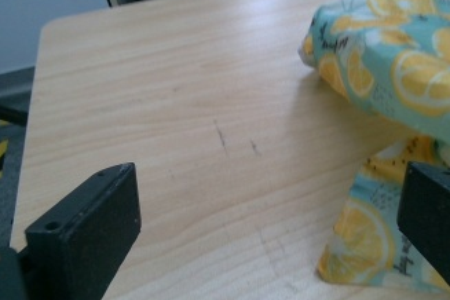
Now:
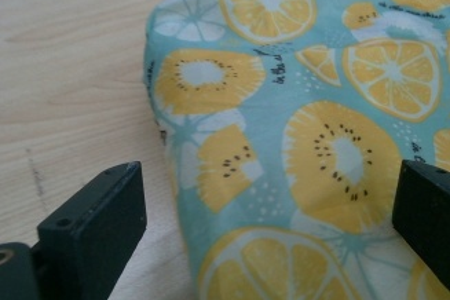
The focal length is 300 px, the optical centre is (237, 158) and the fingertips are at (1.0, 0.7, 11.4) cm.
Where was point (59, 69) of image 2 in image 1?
[235, 77]
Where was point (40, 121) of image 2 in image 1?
[223, 105]
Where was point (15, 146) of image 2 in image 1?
[208, 118]
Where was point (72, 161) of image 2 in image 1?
[243, 128]
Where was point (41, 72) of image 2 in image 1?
[223, 79]
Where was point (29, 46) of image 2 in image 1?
[215, 66]
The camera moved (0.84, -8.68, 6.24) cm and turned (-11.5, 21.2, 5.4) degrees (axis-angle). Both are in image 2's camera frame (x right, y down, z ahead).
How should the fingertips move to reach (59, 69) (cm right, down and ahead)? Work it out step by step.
Same point in image 1: (235, 77)
Lens distortion: small
Without the rotation = (235, 77) rotated by (11.5, -21.2, -5.4) degrees = (100, 3)
Shift in y = 3 - 69 = -66 px
Pixels from centre = 3 - 158 = -155 px
Depth = (focal length * move down - pixels from centre * move ahead) / shift = (300 * (-8.68) - (-155) * 6.24) / (-66) = (-2604 - (-967.2)) / (-66) = -1636.8 / (-66) = 24.8 cm
Right of the camera: about -14.9 cm
Down from the camera: about -7.4 cm
Offset = (right, down, depth) - fingertips = (-14.9, -7.4, 24.8) - (1.0, 0.7, 11.4) = (-15.9, -8.1, 13.4) cm
Would closing now pinch that exact spot? no
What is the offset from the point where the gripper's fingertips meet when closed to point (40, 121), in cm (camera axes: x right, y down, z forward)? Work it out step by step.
Same point in image 1: (223, 105)
Lens distortion: small
Without the rotation = (223, 105) rotated by (11.5, -21.2, -5.4) degrees = (90, 38)
Shift in y = 38 - 121 = -83 px
Pixels from centre = 38 - 158 = -120 px
Depth = (focal length * move down - pixels from centre * move ahead) / shift = (300 * (-8.68) - (-120) * 6.24) / (-83) = (-2604 - (-748.8)) / (-83) = -1855.2 / (-83) = 22.4 cm
Right of the camera: about -14.9 cm
Down from the camera: about -2.8 cm
Offset = (right, down, depth) - fingertips = (-14.9, -2.8, 22.4) - (1.0, 0.7, 11.4) = (-15.9, -3.5, 11.0) cm
Would closing now pinch that exact spot? no
